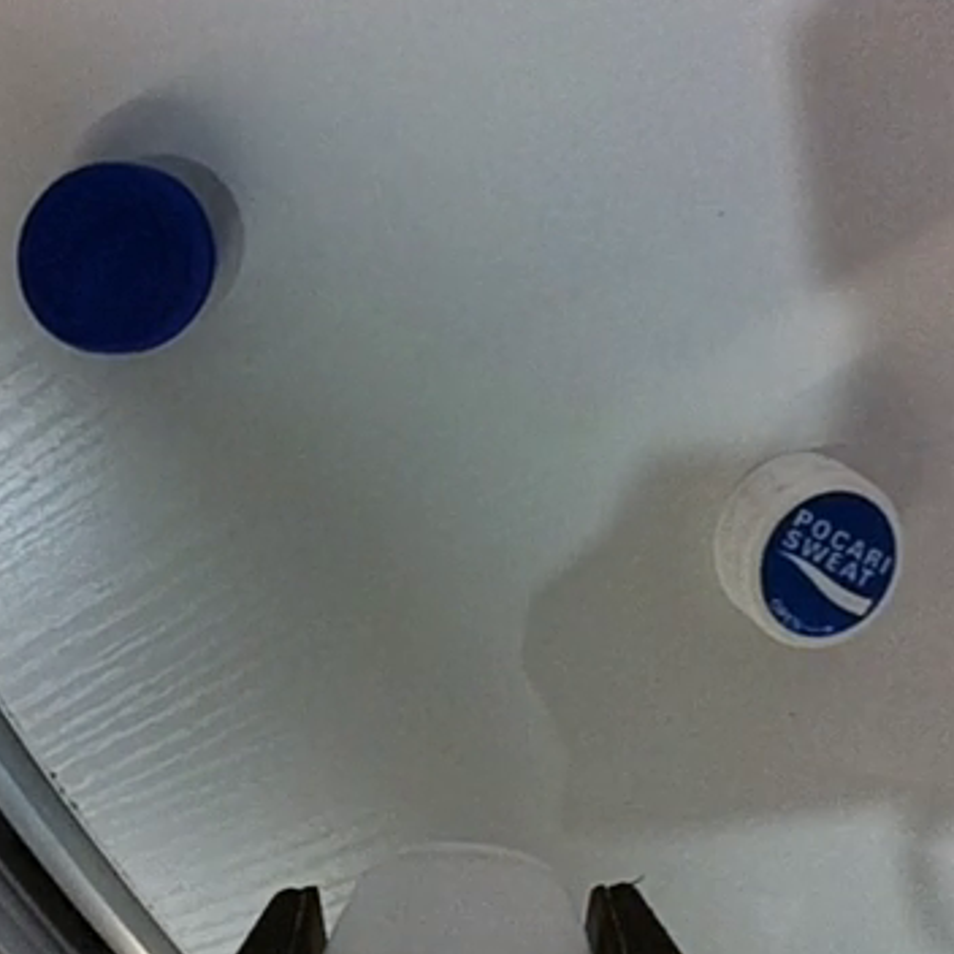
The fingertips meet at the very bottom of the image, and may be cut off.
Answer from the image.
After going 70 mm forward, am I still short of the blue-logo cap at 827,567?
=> no
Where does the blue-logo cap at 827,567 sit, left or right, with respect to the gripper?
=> right
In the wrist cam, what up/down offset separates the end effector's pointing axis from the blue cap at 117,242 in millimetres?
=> up 60 mm
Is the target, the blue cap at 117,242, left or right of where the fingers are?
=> left
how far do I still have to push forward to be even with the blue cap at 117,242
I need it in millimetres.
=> 73 mm
